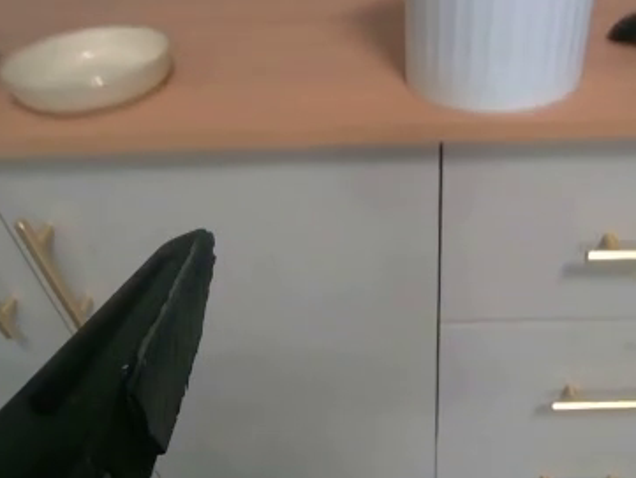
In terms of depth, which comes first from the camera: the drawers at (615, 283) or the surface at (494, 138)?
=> surface at (494, 138)
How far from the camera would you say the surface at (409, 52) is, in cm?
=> 43.9
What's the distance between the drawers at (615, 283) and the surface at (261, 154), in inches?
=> 13.4
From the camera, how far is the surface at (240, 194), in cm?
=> 49.2
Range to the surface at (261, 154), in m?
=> 0.461
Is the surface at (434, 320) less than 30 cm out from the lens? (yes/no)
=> No.
